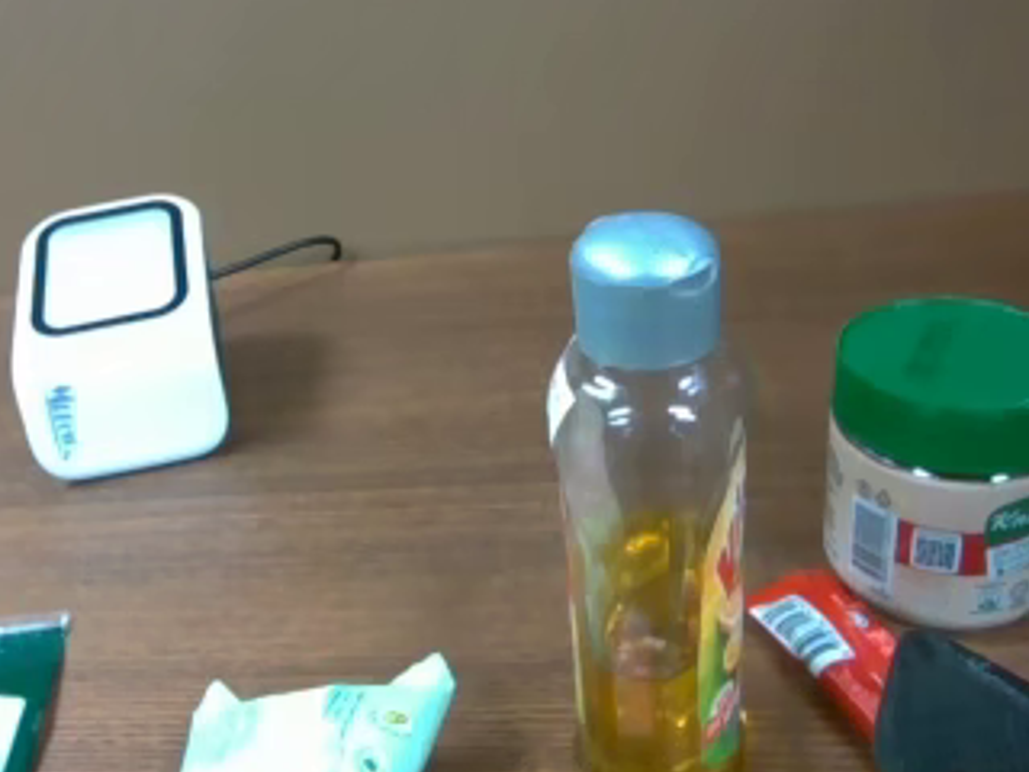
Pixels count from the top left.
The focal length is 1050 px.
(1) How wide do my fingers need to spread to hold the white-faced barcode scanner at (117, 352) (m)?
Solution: 0.087 m
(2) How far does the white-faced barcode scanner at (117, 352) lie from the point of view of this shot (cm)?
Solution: 44.7 cm
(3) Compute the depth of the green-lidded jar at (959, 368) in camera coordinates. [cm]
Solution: 29.2 cm
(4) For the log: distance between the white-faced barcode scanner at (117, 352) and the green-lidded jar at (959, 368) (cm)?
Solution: 31.5 cm
